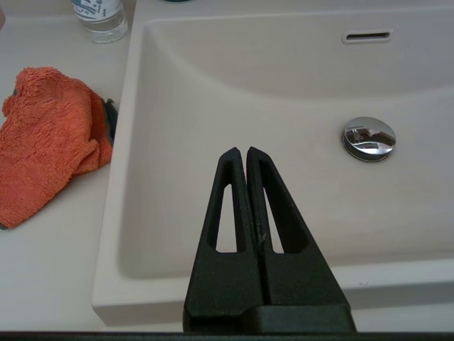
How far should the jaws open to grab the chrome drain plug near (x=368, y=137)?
about 6.5 centimetres
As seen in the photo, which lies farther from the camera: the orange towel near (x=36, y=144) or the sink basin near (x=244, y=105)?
the sink basin
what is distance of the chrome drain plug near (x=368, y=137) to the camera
about 41.8 centimetres
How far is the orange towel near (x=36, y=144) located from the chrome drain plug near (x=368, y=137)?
about 39.4 centimetres
